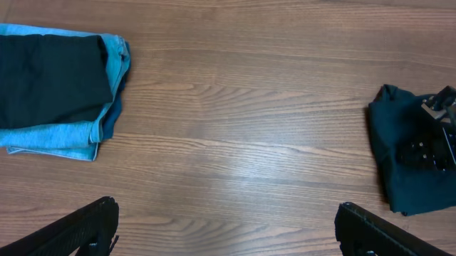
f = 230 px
Tell me how far the end effector's fingertips are from the dark garment at column 55, row 91. (Unit: m)
Approximately 0.436 m.
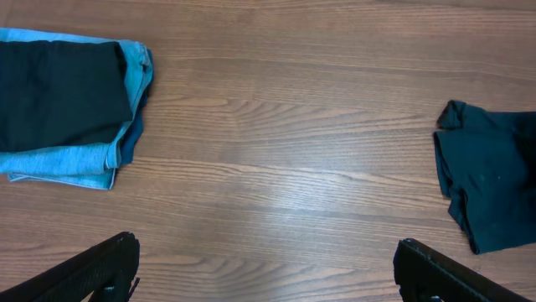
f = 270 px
Tell me how far the end effector's fingertips are from the dark garment at column 65, row 107. (Unit: m)
Approximately 0.436 m.
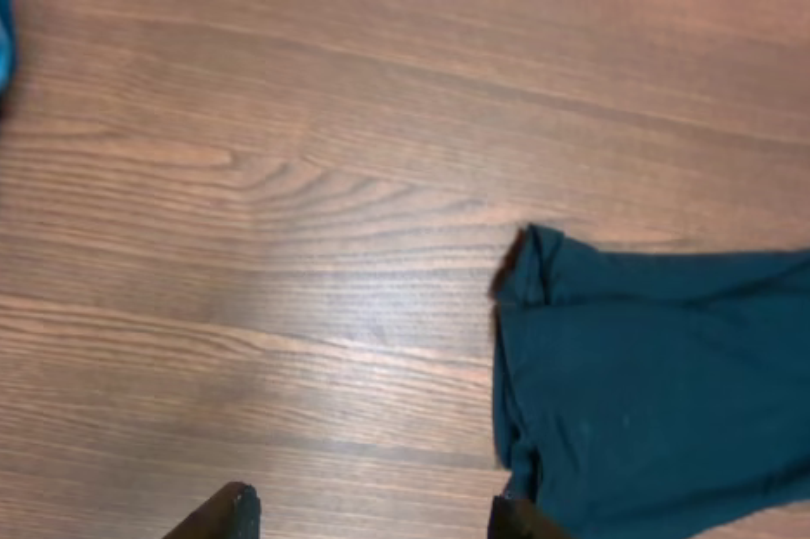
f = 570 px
Tell me how far the end effector's fingertips are from the cloth at column 694, row 397. (Unit: m)
Approximately 0.426 m.
